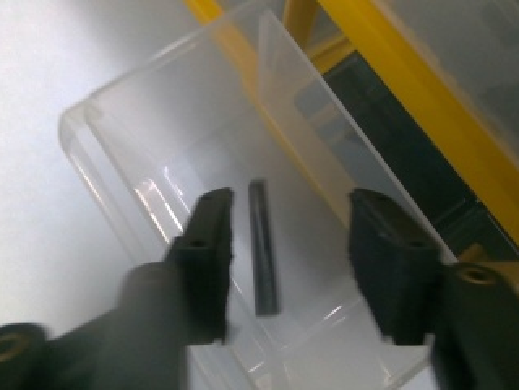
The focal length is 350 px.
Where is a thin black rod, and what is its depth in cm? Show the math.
Pixel: (263, 251)
Endpoints: (259, 179), (267, 314)
Apparent span = √((267 − 259)² + (314 − 179)²) = 135 px
True span ≈ 7.5 cm
Distance from the camera = focal length × true span / apparent span = 350 × 7.5 / 135 = 19.4 cm
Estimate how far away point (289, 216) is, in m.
0.202
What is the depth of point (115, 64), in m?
0.215
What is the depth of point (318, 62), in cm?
19.5
